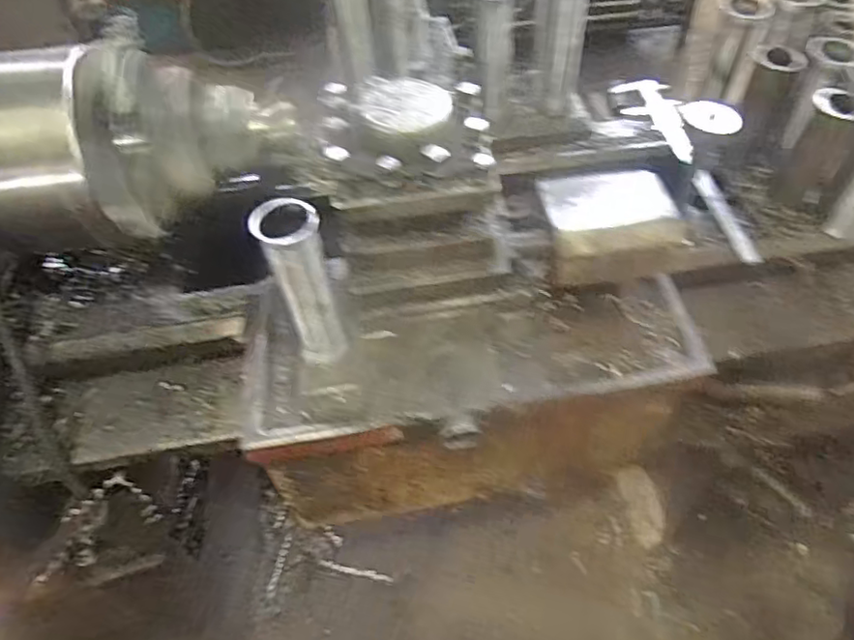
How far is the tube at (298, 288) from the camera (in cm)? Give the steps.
Edges: (271, 199), (340, 358)
True size: about 16.7 cm
Apparent size = sqrt((340 - 271)^2 + (358 - 199)^2) = 173 px
Focal length: about 610 px
Depth = focal length * true size / apparent size = 610 * 16.7 / 173 = 58.9 cm
